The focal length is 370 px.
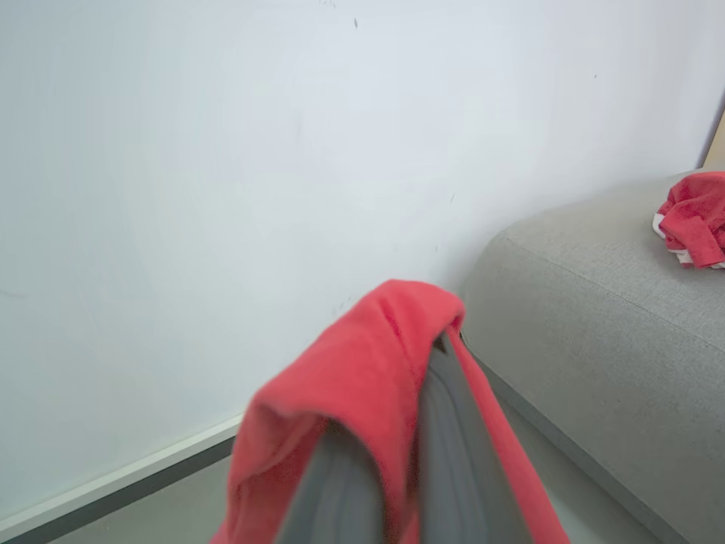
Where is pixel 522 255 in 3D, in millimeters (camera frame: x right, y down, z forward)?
(234, -25, 517)

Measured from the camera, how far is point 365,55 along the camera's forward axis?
1.473ft

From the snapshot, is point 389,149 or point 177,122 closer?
point 177,122

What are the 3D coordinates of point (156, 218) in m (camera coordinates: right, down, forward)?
(-0.214, -0.055, 0.406)

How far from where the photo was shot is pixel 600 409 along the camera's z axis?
1.378 feet

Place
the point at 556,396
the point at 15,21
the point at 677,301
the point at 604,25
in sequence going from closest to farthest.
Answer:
the point at 15,21
the point at 677,301
the point at 556,396
the point at 604,25

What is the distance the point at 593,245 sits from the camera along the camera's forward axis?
0.478 metres

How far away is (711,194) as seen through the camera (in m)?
0.389

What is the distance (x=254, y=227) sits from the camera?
464 mm

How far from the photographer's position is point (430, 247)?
0.642 meters

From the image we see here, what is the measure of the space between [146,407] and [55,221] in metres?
0.253

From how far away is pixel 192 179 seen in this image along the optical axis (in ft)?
1.338

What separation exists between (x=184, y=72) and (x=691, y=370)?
0.588 metres

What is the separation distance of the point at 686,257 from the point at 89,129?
0.650m

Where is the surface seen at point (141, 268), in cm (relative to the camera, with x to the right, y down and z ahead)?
(-23.7, -0.3, 41.7)

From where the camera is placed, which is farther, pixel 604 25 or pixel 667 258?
pixel 604 25

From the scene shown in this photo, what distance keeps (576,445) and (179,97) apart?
2.064 feet

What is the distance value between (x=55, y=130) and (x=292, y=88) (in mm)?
222

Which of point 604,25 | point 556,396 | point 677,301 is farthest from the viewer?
point 604,25

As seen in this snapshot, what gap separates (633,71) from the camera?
738mm

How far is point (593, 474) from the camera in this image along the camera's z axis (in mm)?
455

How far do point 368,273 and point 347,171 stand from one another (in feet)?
0.553

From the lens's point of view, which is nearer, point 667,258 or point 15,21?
point 15,21
